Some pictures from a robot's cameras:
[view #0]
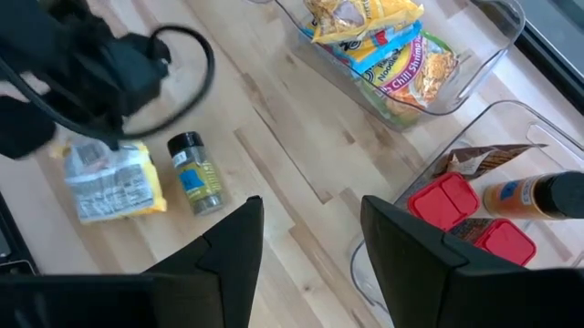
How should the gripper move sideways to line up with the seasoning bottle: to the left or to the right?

Left.

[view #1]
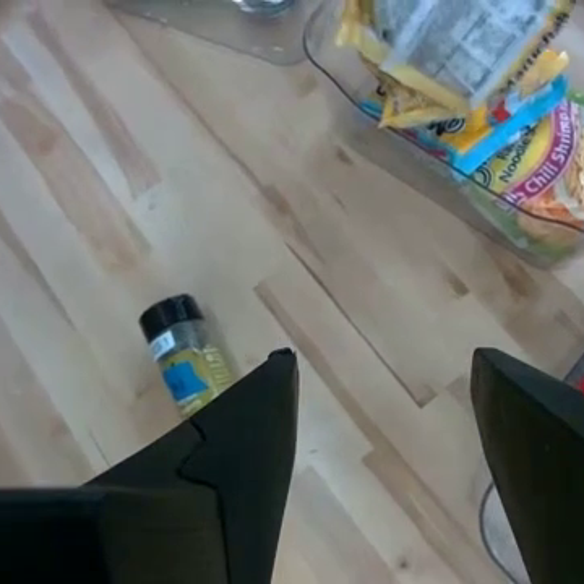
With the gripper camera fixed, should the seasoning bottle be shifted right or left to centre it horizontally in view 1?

Right.

